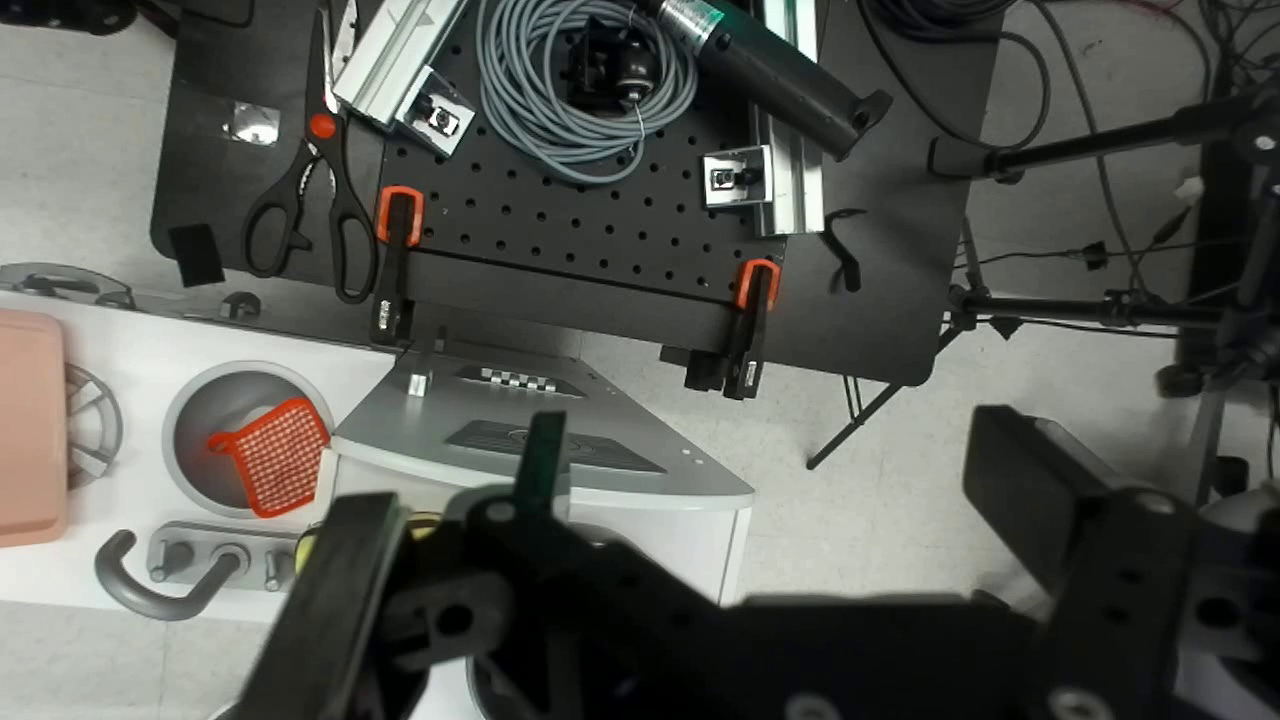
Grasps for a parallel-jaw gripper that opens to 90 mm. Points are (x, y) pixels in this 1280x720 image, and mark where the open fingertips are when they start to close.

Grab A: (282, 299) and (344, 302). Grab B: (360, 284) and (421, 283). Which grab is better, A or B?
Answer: B

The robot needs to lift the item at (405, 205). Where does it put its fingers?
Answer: [[369, 262], [423, 268]]

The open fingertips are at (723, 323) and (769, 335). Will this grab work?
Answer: Yes

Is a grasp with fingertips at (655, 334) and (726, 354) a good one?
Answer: No

